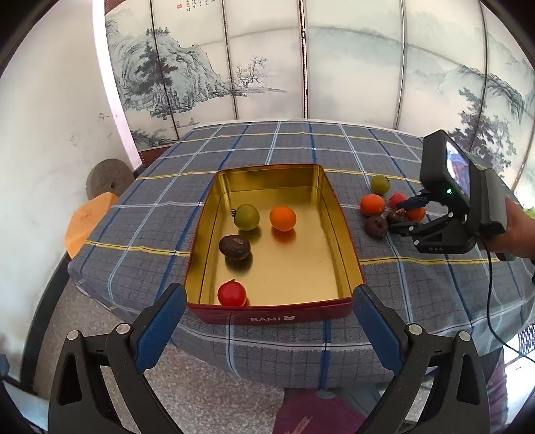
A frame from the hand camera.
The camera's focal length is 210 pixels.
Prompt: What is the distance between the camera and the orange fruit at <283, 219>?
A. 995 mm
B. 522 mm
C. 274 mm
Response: C. 274 mm

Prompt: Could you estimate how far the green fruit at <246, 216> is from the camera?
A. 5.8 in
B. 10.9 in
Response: B. 10.9 in

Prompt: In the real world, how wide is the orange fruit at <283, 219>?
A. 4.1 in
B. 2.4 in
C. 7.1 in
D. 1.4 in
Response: D. 1.4 in

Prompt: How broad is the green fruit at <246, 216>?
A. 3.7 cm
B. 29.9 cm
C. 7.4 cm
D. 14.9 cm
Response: A. 3.7 cm

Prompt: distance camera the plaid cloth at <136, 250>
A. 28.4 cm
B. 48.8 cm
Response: A. 28.4 cm

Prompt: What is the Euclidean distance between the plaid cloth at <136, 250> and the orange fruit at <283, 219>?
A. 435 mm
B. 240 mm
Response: B. 240 mm

